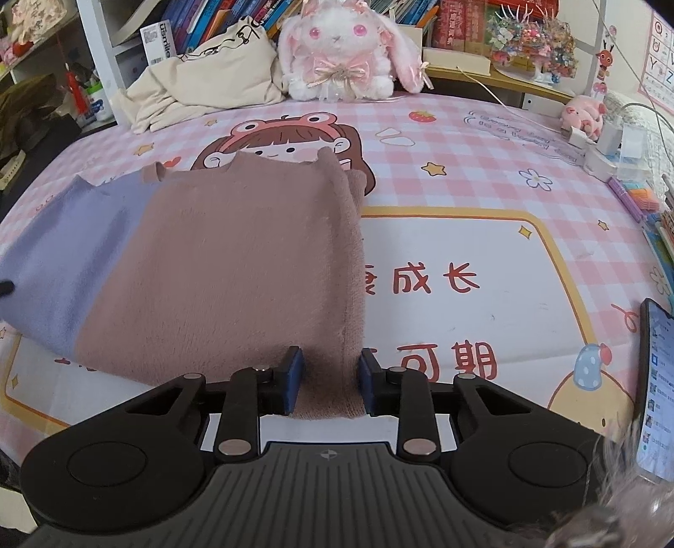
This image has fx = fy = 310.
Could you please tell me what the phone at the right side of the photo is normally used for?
It is normally used for calling, messaging and looking at apps.
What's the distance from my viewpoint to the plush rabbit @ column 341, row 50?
34.8 cm
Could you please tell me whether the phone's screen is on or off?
The phone's screen is on.
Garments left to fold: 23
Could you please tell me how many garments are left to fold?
There are 23 garments left to fold.
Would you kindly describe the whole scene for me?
A black gripper is holding the edge of a brownish-pink and lilac garment over a desk with a pink checked cover decorated with cartoons and Chinese characters. Behind it are a plush rabbit, a cream cloth bag and rows of books. A phone and some small items sit along the right side.
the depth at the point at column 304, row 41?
34.9 cm
